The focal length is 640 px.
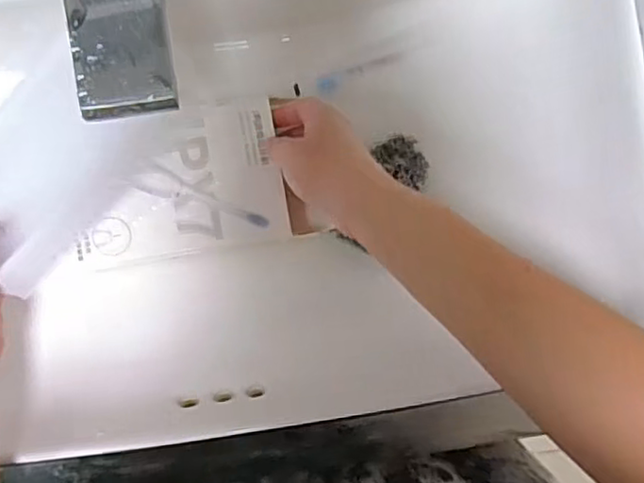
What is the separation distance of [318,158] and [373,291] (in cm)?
14.2

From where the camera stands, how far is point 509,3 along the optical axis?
46.2 centimetres

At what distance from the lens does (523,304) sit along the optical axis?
1.106 ft

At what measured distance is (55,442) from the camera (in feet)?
1.352

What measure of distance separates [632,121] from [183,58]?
310 mm

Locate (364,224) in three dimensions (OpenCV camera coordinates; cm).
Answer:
(2.4, -1.0, 38.6)

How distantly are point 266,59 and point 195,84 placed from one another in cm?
5.8

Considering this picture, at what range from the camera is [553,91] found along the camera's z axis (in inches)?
18.20

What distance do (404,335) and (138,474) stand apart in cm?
23.3

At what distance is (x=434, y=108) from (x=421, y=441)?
255 mm

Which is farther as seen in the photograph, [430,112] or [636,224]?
[430,112]

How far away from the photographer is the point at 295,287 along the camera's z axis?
488 mm

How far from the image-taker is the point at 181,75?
476 mm

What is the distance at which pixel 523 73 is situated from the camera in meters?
0.471

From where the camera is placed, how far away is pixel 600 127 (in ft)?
1.470

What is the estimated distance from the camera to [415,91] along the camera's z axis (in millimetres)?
501

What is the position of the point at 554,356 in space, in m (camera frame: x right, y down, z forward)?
(0.115, 0.057, 0.329)

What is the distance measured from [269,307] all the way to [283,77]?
0.587 ft

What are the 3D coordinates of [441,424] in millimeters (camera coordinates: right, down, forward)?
(90, 141, 499)
